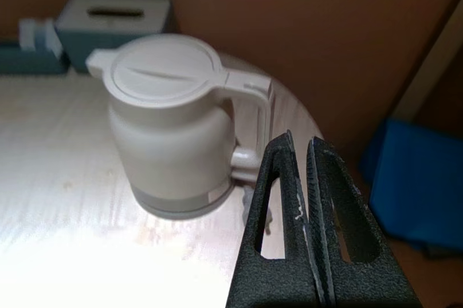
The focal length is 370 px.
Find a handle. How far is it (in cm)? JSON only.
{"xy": [247, 86], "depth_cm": 34.6}
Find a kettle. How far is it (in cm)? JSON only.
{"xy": [171, 84], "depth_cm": 35.7}
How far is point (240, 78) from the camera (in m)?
0.351
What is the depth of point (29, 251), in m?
0.435
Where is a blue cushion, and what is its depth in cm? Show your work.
Pixel: (440, 176)
Endpoints: (415, 241), (446, 136)
Size in the image = √((446 - 415)² + (241 - 136)²) = 109 px
Real size ≈ 23.7 cm
Depth = focal length × real size / size in the image = 370 × 23.7 / 109 = 80.4 cm
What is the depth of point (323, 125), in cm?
93.7
